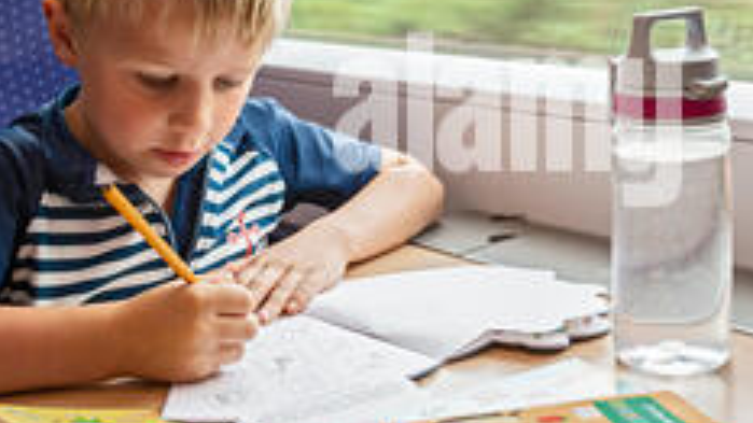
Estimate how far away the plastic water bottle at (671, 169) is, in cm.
103.9
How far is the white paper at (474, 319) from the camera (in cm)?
111.4
